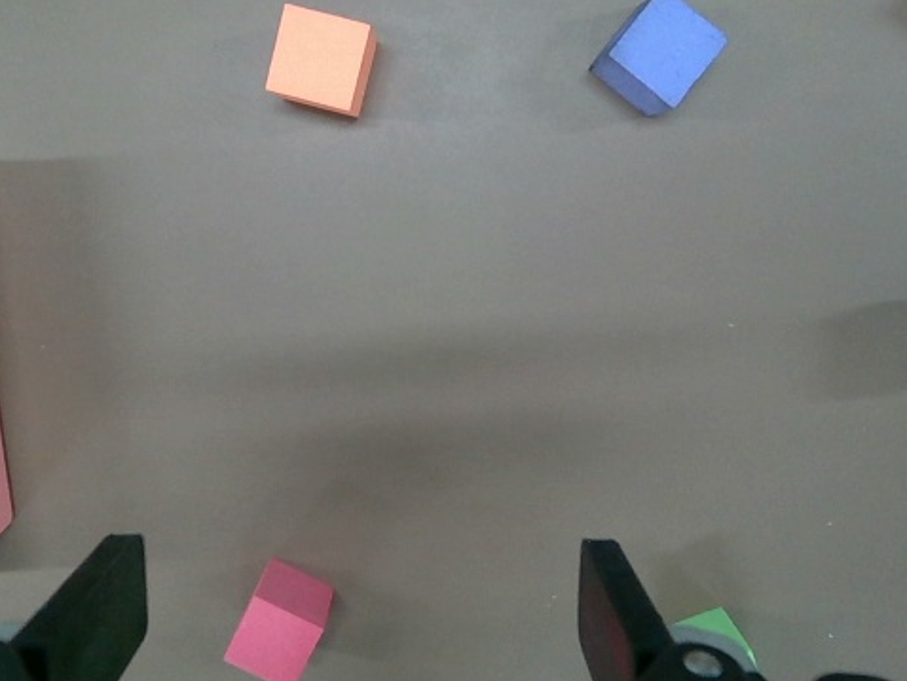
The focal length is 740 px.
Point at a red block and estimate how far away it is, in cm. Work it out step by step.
Location: (277, 625)
Opposite edges: (246, 607), (317, 642)
Size in pixels = √((317 − 246)² + (642 − 607)²) = 79 px
Physical size ≈ 6.0 cm
Depth = focal length × physical size / size in pixels = 740 × 6.0 / 79 = 56.2 cm
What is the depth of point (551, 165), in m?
0.563
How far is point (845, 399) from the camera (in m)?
0.579
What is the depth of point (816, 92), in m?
0.552
